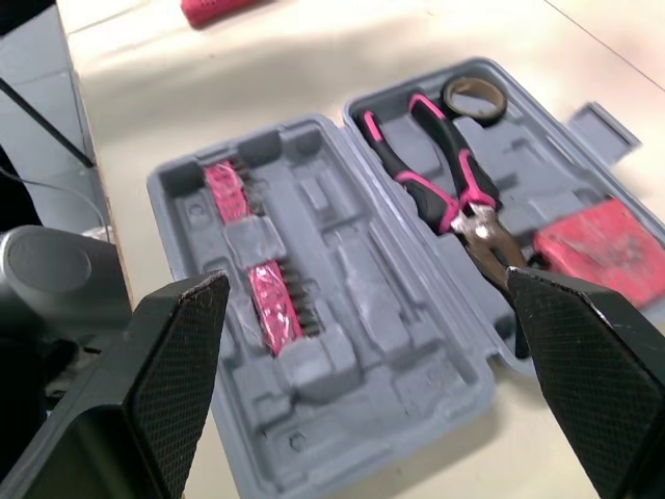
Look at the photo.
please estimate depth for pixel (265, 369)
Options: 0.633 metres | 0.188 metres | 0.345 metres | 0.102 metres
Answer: 0.188 metres
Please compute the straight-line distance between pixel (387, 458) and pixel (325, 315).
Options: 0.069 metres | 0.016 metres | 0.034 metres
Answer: 0.069 metres
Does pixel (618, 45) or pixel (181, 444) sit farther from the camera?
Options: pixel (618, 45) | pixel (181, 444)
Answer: pixel (618, 45)
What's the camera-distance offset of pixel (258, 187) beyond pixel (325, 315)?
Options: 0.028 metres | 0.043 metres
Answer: 0.043 metres
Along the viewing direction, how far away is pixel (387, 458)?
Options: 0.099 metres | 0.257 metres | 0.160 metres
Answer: 0.160 metres
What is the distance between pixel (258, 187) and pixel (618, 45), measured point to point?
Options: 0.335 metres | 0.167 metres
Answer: 0.335 metres
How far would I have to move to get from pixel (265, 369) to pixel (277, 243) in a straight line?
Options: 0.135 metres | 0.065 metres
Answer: 0.065 metres
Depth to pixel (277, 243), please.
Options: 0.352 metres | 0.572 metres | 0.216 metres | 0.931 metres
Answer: 0.216 metres
